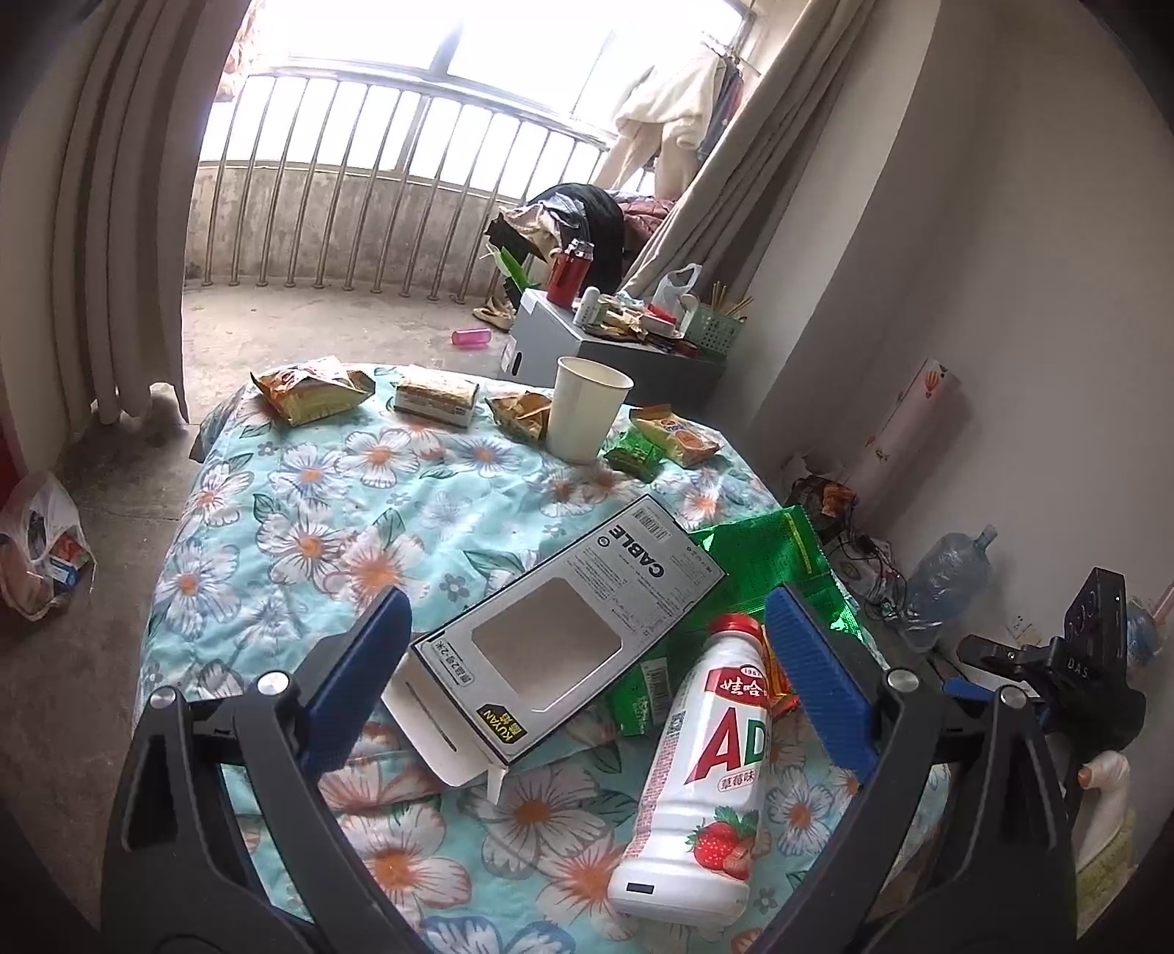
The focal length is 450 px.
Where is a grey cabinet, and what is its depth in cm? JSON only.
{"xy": [587, 344], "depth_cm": 104.1}
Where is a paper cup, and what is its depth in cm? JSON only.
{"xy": [587, 410], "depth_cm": 39.4}
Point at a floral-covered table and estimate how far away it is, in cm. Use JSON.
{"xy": [308, 514], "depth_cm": 25.6}
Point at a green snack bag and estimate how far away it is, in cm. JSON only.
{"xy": [763, 557], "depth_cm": 33.5}
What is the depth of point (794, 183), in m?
1.188
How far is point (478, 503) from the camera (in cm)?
32.5
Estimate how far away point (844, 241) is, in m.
1.081
